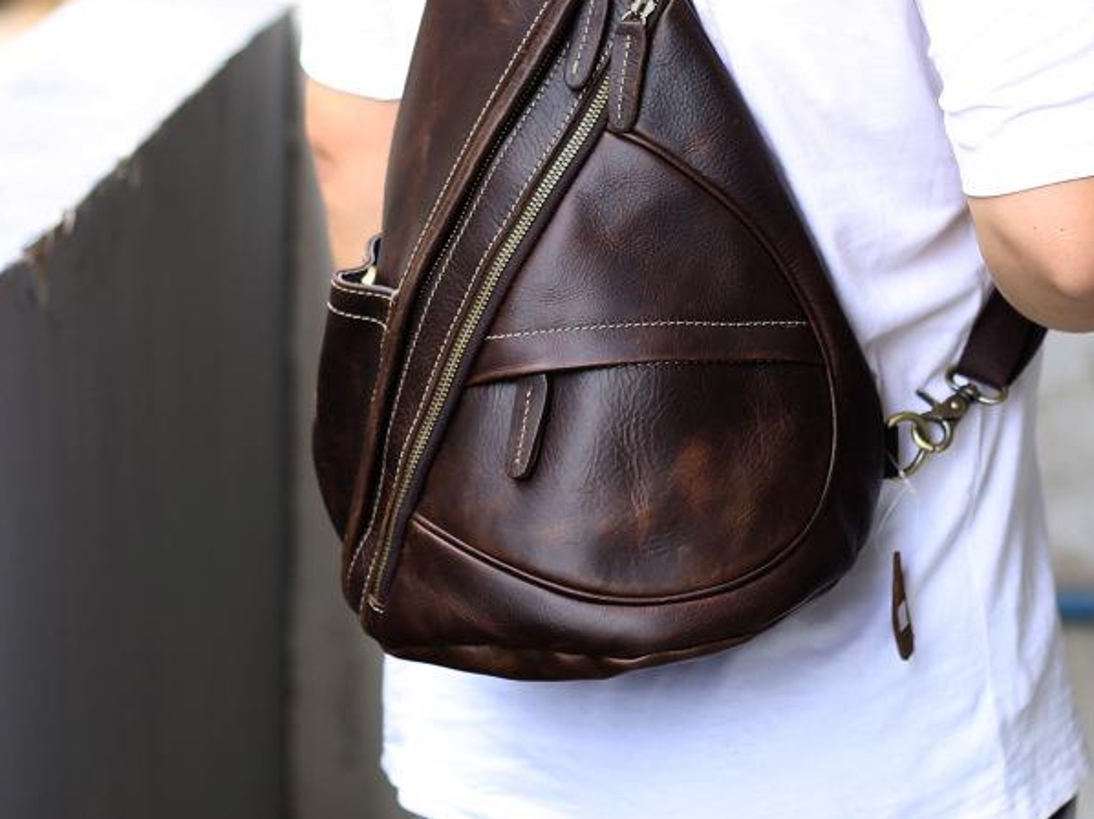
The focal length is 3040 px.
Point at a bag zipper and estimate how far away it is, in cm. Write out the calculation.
Position in the image: (472, 324)
Edge pixels: (366, 598), (604, 75)
Apparent size = √((604 - 366)² + (598 - 75)²) = 575 px
Physical size ≈ 23.5 cm
Depth = focal length · physical size / apparent size = 3040 · 23.5 / 575 = 124.2 cm
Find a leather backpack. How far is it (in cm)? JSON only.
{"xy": [589, 255], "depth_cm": 123.3}
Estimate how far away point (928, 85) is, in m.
1.277
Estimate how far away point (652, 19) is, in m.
1.236
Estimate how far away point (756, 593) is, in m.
1.240
